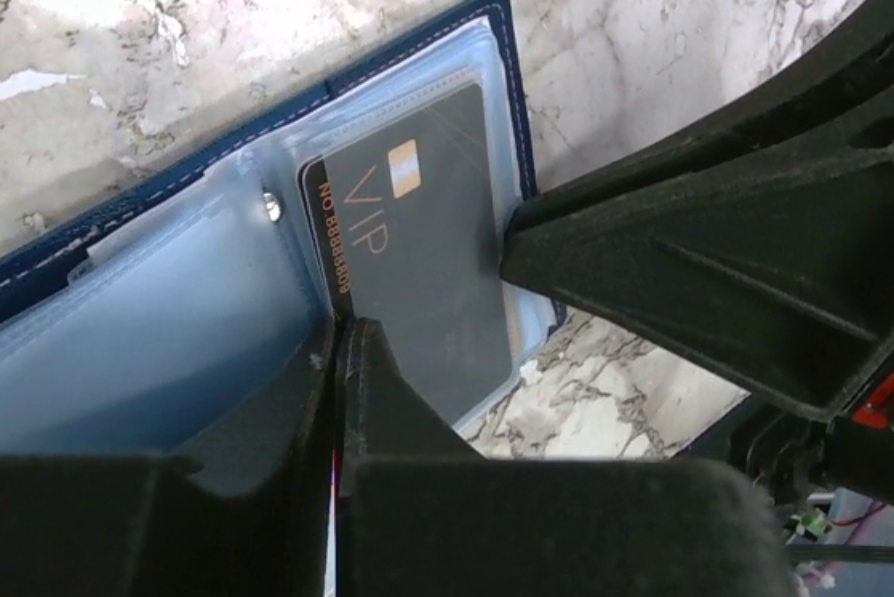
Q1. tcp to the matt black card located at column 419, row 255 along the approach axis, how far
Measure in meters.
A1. 0.021 metres

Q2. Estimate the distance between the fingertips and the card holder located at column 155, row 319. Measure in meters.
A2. 0.040 metres

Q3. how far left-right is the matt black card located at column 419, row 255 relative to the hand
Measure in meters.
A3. 0.018 metres right

